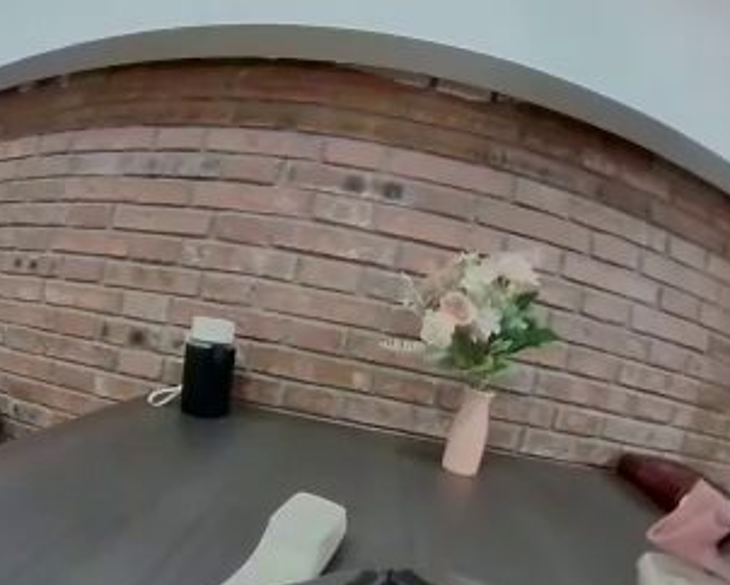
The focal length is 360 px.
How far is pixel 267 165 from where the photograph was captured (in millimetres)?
716

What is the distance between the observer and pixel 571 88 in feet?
1.90

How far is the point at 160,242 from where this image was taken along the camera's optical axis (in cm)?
71.2

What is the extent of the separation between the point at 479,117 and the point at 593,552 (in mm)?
757

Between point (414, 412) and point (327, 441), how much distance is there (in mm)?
193

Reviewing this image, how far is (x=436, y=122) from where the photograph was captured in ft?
2.33

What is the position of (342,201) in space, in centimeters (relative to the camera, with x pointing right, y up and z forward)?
(-4.3, 17.2, 70.3)

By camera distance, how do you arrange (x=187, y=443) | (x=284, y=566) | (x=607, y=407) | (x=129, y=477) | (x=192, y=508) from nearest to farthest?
(x=284, y=566) < (x=192, y=508) < (x=129, y=477) < (x=187, y=443) < (x=607, y=407)

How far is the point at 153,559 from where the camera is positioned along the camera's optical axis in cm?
19.8

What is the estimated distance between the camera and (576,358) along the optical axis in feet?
2.15

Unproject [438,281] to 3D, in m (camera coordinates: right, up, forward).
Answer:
(0.098, 0.016, 0.487)

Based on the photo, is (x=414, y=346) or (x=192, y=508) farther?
(x=414, y=346)

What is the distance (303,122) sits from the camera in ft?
2.37

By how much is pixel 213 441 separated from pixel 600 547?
51.6 cm

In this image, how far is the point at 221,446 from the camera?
44.1cm

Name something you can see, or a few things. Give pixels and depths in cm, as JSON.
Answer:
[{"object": "handset", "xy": [281, 547], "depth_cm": 20.9}]

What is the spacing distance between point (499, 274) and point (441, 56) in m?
0.43

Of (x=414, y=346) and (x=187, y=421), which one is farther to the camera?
(x=187, y=421)
